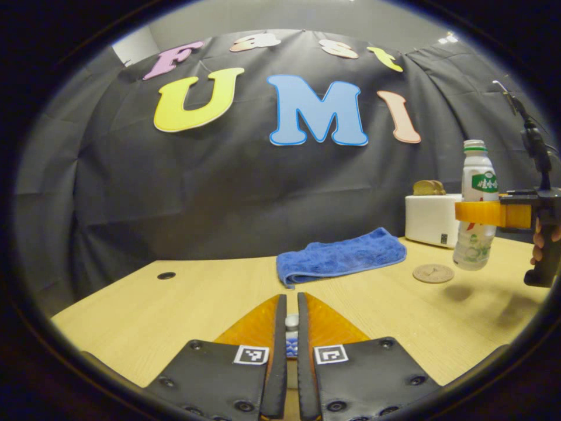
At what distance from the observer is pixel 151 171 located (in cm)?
50.9

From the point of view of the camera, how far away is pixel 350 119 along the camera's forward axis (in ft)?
1.79

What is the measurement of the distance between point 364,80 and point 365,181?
1.693 ft

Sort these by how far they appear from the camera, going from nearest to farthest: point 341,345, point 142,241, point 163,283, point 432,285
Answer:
point 341,345, point 432,285, point 163,283, point 142,241

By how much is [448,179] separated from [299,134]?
645 millimetres

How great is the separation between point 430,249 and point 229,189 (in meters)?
0.62

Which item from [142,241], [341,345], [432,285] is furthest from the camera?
[142,241]

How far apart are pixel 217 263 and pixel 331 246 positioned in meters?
0.35

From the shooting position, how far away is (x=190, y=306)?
11.20 inches

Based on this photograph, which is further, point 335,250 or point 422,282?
point 335,250

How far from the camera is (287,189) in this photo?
558 millimetres

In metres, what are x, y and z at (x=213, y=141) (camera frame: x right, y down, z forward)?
(-0.212, -0.243, 0.522)

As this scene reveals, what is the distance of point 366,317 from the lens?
0.21 metres

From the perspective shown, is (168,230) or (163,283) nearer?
(163,283)

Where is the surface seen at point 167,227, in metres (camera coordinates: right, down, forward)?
(-0.377, 0.060, 0.542)

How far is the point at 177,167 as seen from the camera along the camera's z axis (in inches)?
20.46

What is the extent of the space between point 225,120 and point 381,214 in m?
0.63

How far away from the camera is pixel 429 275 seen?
0.861 ft

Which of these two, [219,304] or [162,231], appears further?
[162,231]

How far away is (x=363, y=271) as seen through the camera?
1.215ft

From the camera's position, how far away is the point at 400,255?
38.4cm

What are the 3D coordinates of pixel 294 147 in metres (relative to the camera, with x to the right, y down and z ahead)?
(0.041, -0.220, 0.544)

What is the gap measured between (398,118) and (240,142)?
0.62m
